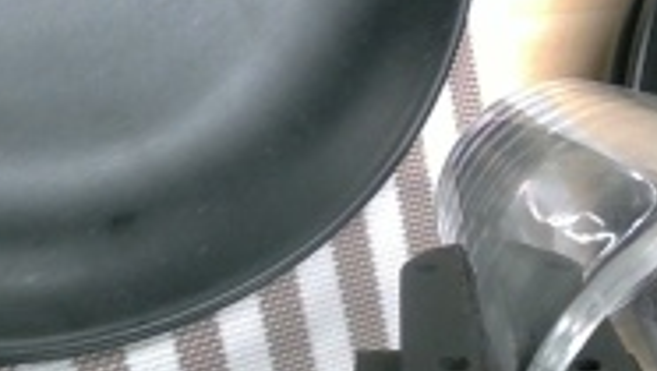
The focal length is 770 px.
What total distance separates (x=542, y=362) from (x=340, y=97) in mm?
118

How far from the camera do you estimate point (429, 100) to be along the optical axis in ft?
0.609

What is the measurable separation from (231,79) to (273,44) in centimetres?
1.4

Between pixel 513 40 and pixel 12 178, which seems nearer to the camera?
pixel 12 178

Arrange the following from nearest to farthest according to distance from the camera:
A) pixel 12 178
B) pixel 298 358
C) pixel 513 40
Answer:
pixel 12 178
pixel 298 358
pixel 513 40

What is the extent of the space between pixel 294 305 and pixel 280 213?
0.115 ft

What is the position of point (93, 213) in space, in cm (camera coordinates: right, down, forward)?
(-4.9, 0.6, 16.8)

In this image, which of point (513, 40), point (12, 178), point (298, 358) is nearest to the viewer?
point (12, 178)

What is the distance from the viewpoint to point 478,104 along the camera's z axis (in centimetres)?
22.7

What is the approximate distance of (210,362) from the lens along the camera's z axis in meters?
0.190

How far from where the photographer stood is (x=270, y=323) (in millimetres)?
196

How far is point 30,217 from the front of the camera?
0.534 feet

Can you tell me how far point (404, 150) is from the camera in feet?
0.596

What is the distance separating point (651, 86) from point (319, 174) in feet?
0.370

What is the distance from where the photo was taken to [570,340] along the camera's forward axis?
0.078 meters

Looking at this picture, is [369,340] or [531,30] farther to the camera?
[531,30]

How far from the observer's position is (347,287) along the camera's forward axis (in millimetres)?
206

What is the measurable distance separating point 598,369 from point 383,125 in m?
0.112

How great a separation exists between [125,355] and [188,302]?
32 millimetres

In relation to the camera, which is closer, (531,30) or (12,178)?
(12,178)

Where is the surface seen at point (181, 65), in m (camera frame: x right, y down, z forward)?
(-0.032, -0.026, 0.181)

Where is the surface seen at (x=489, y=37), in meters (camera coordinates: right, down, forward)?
(0.048, -0.044, 0.229)

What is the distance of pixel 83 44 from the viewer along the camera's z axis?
172mm
